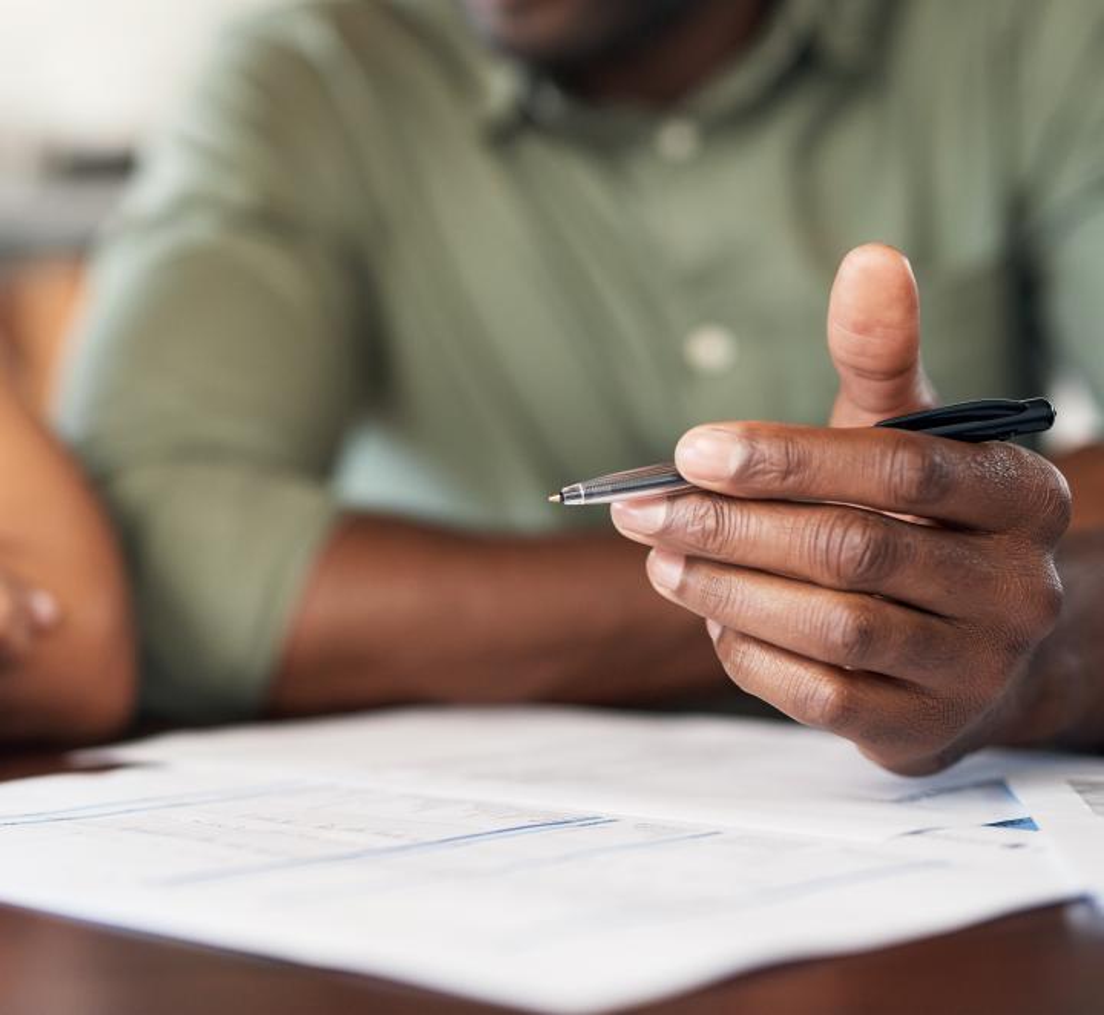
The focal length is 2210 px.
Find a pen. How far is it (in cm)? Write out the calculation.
Location: (917, 422)
Endpoints: (554, 500), (1051, 408)
Span in pixels = sqrt((1051 - 554)**2 + (500 - 408)**2) = 505 px
Actual span ~ 13.8 cm
Distance from the camera = focal length * actual span / span in pixels = 2210 * 13.8 / 505 = 60.4 cm
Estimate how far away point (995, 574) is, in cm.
61.2
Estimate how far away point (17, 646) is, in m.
0.785
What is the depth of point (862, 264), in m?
0.626
